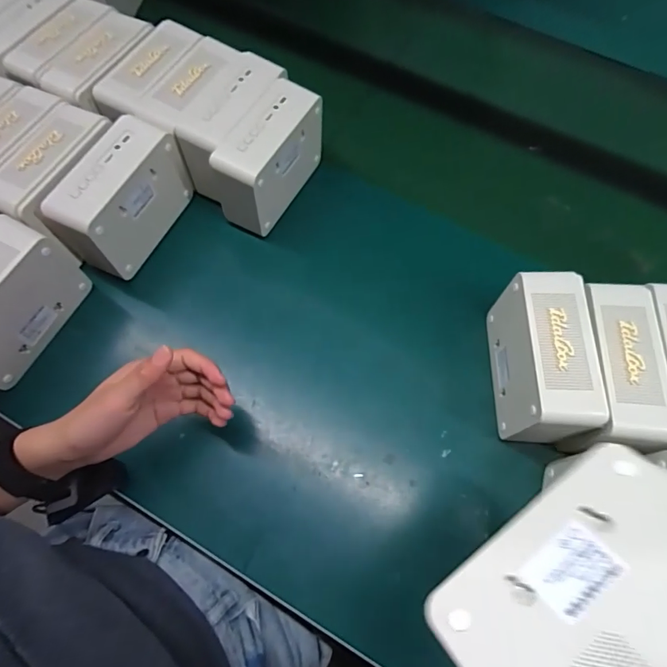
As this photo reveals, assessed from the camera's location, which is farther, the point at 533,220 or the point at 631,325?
the point at 533,220

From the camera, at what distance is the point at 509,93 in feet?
2.219

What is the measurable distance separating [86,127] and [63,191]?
0.271 feet

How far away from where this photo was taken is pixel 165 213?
486 millimetres

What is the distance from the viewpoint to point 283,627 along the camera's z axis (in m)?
0.454

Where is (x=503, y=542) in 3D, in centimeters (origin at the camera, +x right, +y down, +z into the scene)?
(8.6, 10.6, 22.1)

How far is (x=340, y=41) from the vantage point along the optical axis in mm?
671

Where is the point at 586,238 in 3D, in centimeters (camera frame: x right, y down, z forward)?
(32.1, -12.0, 55.0)

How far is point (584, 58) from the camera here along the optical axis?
63.9 centimetres

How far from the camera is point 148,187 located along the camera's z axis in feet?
1.463

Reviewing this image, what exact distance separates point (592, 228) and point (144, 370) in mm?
546

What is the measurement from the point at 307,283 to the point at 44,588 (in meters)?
0.358

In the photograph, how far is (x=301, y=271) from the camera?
1.685 ft

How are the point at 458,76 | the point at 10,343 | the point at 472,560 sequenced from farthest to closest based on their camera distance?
1. the point at 458,76
2. the point at 10,343
3. the point at 472,560

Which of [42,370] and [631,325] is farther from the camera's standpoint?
[42,370]

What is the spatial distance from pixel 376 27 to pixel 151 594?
0.785m

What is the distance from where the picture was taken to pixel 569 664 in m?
0.184

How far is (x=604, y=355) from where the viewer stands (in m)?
0.365

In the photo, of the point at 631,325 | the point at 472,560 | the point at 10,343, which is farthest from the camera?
the point at 10,343

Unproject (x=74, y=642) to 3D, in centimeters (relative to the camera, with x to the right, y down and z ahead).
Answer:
(-13.9, 16.6, 23.4)

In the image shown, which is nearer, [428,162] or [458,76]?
[428,162]

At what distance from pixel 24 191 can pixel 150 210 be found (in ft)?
0.359

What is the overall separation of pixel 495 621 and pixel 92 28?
0.649 m
